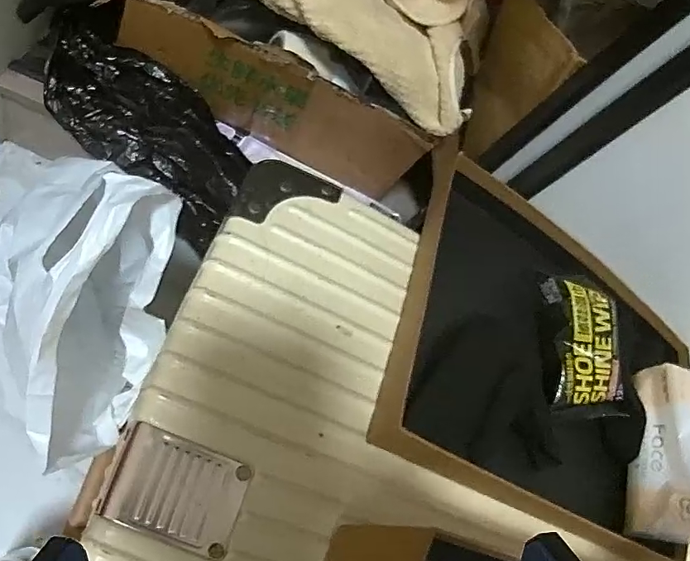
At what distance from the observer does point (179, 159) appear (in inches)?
18.77

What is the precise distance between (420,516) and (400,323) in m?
0.113

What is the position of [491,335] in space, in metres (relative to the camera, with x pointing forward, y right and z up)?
(0.335, 0.099, -0.035)

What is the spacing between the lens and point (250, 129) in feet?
1.711

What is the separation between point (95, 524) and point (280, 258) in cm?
17.8

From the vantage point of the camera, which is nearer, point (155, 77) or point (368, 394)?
point (368, 394)

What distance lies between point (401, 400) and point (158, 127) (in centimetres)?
38.2

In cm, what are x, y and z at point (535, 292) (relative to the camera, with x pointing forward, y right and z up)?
(37.5, 14.7, -0.5)

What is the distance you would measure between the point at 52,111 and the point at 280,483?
45.6 centimetres

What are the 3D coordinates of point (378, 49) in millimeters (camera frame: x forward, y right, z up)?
(413, 32, 204)

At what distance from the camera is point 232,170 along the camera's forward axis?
47.3 cm

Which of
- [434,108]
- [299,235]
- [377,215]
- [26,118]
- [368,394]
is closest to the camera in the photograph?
[368,394]

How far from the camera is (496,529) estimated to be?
27.8 cm

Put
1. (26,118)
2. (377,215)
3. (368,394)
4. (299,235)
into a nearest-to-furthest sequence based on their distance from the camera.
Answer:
(368,394) → (299,235) → (377,215) → (26,118)

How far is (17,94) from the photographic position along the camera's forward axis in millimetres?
452

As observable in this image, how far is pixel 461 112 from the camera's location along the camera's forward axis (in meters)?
0.440

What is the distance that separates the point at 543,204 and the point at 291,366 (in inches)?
9.74

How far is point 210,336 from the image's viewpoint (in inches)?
10.22

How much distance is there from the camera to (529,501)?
0.272 metres

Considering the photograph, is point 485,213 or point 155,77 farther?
point 155,77

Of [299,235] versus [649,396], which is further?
[649,396]

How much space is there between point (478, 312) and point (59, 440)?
0.298 m

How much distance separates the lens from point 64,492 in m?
0.407
